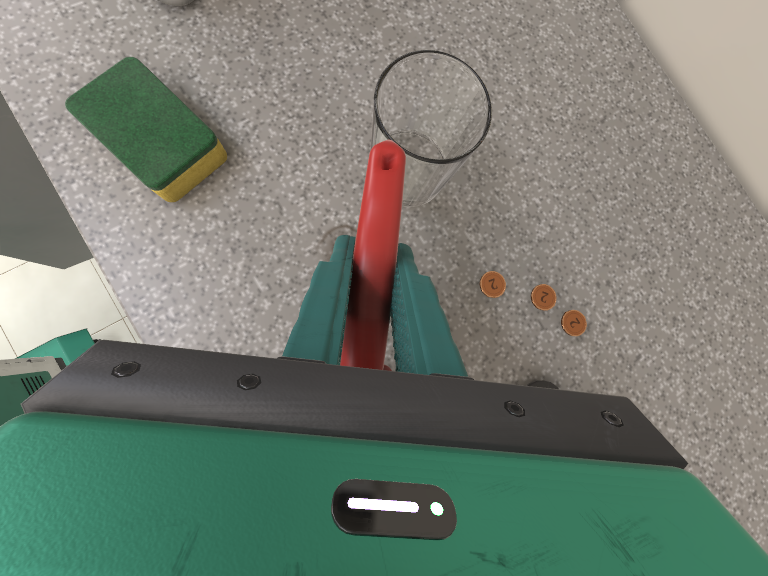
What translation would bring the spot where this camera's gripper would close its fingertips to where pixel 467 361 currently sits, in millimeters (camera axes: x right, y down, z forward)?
(81, 83, 85)

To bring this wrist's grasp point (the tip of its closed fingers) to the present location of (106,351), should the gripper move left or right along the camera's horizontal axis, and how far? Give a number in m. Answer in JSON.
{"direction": "left", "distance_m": 0.051}

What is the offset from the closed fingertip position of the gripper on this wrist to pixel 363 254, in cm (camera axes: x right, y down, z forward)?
(-0.3, 0.2, -4.0)

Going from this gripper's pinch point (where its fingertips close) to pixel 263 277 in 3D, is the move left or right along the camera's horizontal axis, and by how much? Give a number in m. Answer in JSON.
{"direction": "left", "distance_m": 0.094}

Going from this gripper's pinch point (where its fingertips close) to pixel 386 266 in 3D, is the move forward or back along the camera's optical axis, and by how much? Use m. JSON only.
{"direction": "back", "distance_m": 0.039}

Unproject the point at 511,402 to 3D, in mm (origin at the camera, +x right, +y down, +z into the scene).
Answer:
(29, 26, 77)

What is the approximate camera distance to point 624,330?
0.316m

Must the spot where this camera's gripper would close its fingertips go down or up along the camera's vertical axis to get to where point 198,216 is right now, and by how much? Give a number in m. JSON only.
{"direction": "up", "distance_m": 0.041}

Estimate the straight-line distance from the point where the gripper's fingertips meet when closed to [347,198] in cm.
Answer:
11.3

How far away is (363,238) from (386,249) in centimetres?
1.3

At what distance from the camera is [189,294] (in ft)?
0.888

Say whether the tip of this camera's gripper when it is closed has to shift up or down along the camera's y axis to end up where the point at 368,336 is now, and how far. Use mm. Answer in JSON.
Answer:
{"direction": "down", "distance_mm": 43}

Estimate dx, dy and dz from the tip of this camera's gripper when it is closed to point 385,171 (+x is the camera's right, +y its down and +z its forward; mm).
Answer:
(8, -42, -34)

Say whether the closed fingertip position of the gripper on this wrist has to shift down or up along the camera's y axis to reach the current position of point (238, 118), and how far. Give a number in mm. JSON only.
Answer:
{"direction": "up", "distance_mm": 131}

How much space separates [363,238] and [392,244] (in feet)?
0.049

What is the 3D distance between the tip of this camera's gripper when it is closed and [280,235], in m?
0.116

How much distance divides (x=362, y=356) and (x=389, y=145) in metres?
0.111

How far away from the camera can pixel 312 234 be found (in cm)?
29.0

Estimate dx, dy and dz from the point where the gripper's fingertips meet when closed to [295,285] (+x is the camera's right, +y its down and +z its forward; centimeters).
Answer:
(-6.7, 1.7, 7.5)

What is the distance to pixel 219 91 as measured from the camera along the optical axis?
0.972ft
